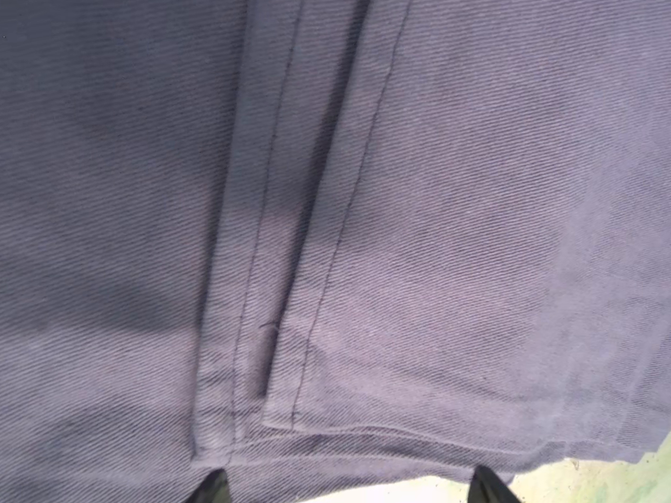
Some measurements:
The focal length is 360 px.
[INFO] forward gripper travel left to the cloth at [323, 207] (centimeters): 5.8
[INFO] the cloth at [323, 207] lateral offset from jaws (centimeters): left 0.7
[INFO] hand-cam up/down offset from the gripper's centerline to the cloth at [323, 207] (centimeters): up 5.0
